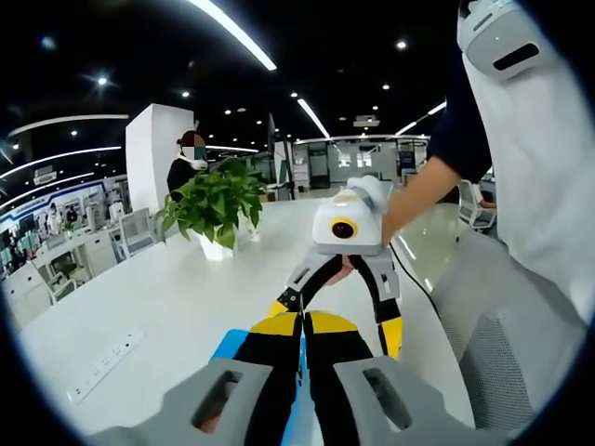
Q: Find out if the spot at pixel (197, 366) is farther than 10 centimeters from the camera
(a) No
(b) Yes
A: b
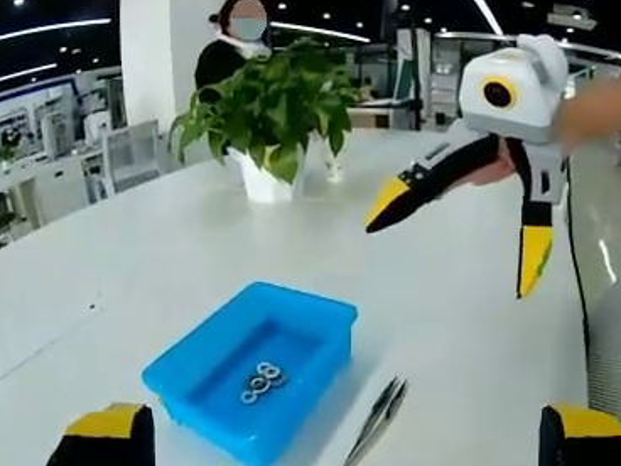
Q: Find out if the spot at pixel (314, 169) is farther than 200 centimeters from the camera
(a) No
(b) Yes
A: a
